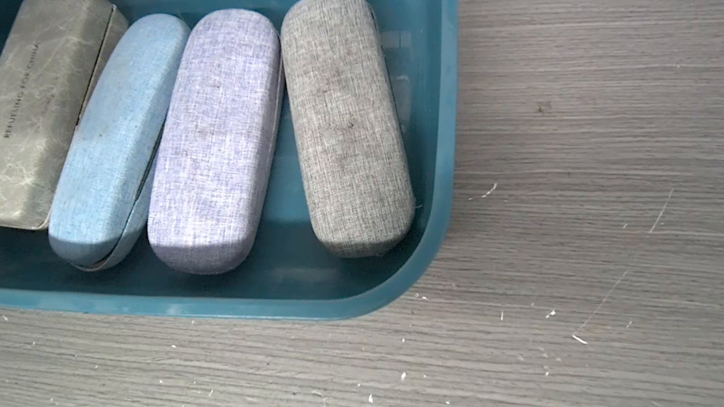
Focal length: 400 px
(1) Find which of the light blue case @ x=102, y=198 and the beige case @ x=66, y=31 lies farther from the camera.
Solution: The beige case
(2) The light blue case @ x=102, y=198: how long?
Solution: 5.8 inches
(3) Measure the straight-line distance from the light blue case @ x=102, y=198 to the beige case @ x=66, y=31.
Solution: 4.6 inches
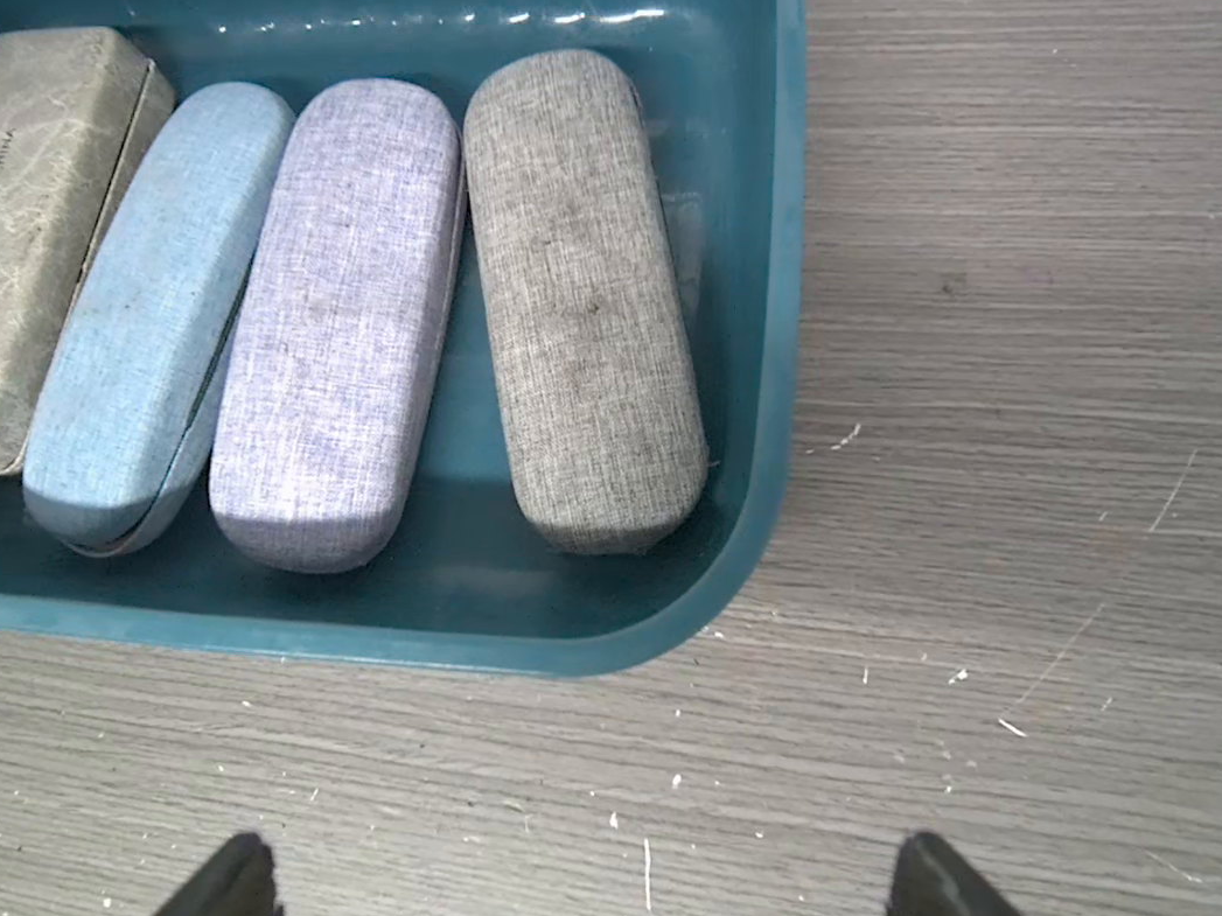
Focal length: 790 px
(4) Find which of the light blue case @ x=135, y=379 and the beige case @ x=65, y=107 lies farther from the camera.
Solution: The beige case
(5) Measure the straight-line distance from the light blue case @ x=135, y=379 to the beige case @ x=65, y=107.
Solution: 4.3 inches
